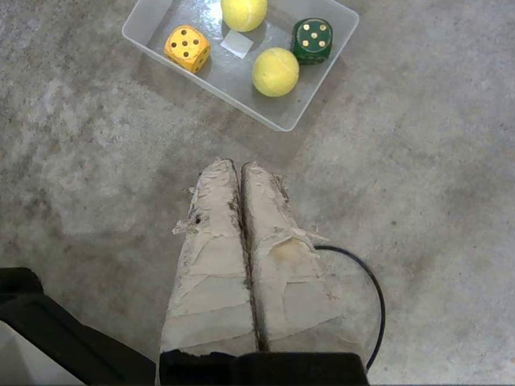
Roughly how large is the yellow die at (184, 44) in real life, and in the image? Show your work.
Real size ≈ 6.0 cm
Edges: (170, 35), (206, 59)
Apparent size = √((206 - 170)² + (59 - 35)²) = 43 px
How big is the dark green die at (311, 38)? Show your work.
Real size ≈ 5.9 cm
Edges: (311, 18), (311, 64)
Apparent size = 64 - 18 = 46 px
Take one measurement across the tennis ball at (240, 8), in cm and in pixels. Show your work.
Real size ≈ 6.2 cm
Edges: (221, 8), (266, 8)
Apparent size = 266 - 221 = 45 px
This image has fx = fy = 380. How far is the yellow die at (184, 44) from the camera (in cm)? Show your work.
Distance from the camera = focal length · real size / apparent size = 380 · 6.0 / 43 = 53.0 cm
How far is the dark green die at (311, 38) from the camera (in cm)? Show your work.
Distance from the camera = focal length · real size / apparent size = 380 · 5.9 / 46 = 48.7 cm
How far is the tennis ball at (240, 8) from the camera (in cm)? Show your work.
Distance from the camera = focal length · real size / apparent size = 380 · 6.2 / 45 = 52.4 cm
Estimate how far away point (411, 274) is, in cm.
55.4
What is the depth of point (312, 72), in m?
0.540
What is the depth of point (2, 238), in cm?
59.0
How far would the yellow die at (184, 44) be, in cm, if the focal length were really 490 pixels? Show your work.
Distance from the camera = focal length · real size / apparent size = 490 · 6.0 / 43 = 68.4 cm
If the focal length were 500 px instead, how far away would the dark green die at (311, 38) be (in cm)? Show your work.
Distance from the camera = focal length · real size / apparent size = 500 · 5.9 / 46 = 64.1 cm
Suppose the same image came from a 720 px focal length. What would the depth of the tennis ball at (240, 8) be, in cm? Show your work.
Distance from the camera = focal length · real size / apparent size = 720 · 6.2 / 45 = 99.2 cm
